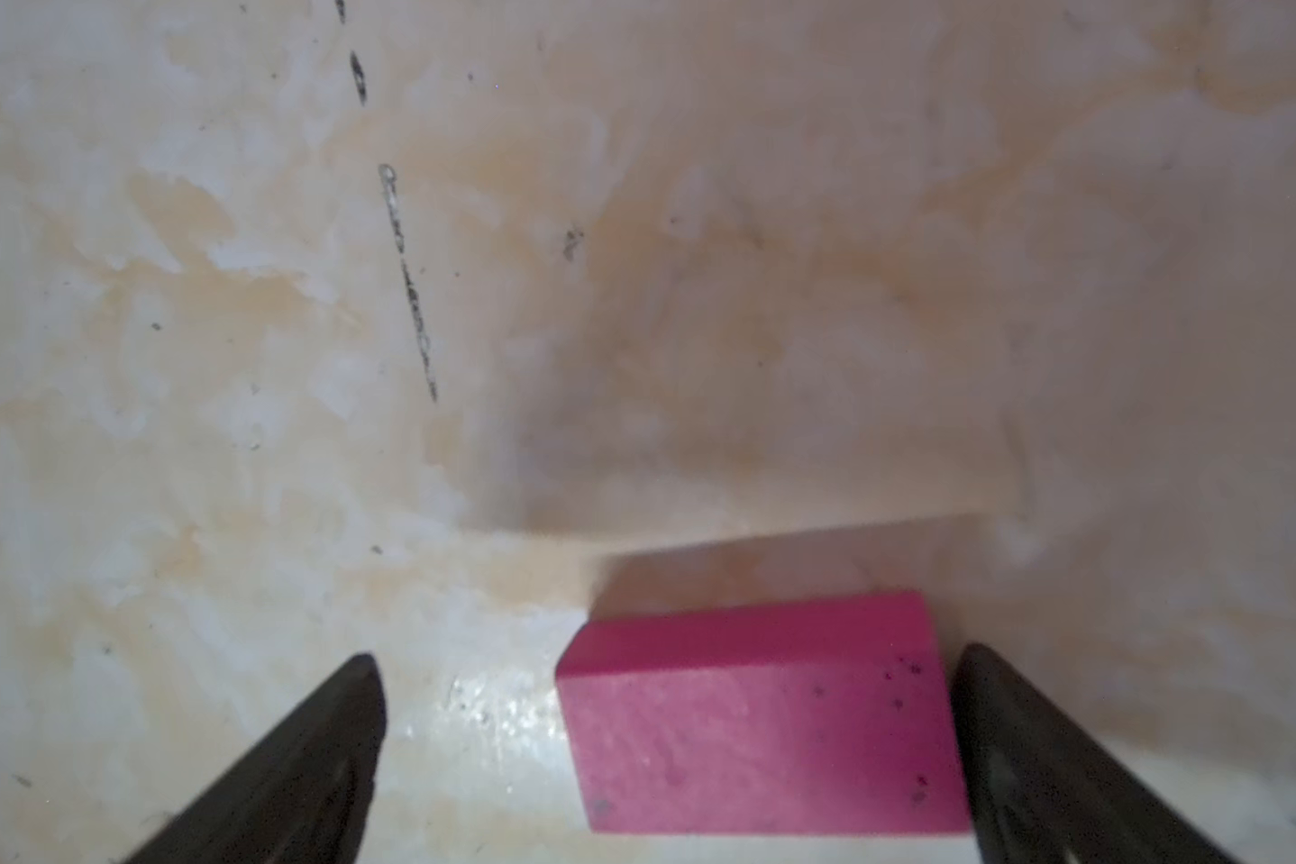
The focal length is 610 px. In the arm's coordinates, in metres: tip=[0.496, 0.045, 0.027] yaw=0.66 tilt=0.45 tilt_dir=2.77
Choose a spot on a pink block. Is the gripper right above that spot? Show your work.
Pink block: at (767, 718)
Spot straight below the gripper: (659, 693)
Error right in the image: about 0.017 m
Error up in the image: about -0.001 m
Image right, in the arm's axes = (cos(yaw), sin(yaw)) = (cos(0.66), sin(0.66)) = (0.790, 0.613)
Image up, in the arm's axes = (-sin(yaw), cos(yaw)) = (-0.613, 0.790)
Move = error right * image right + error up * image up = 0.017 * (0.790, 0.613) + (-0.001) * (-0.613, 0.790) = (0.014, 0.010) m
Goal = tip + move = (0.496, 0.045) + (0.014, 0.010) = (0.510, 0.055) m
Length of the move = sqrt(0.014^2 + 0.010^2) = 0.017 m
Lined up (within 0.02 m)? 0.017 < 0.02, so yes
